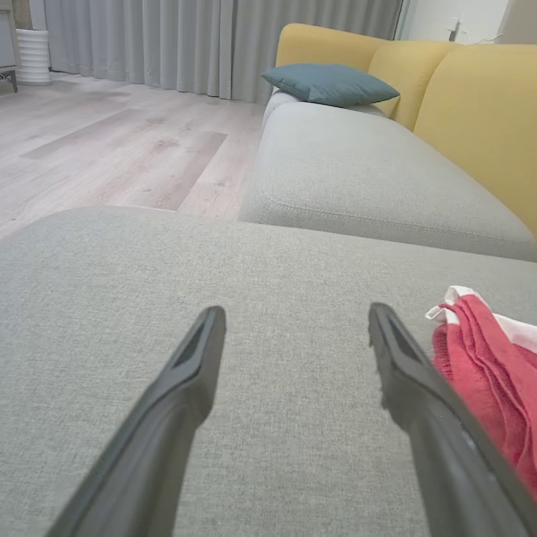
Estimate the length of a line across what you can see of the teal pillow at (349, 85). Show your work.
Physical size ≈ 65.9 cm
Edges: (261, 75), (398, 92)
Size in pixels = √((398 − 261)² + (92 − 75)²) = 138 px
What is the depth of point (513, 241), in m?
0.669
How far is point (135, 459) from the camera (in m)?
0.062
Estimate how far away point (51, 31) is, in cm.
312.5
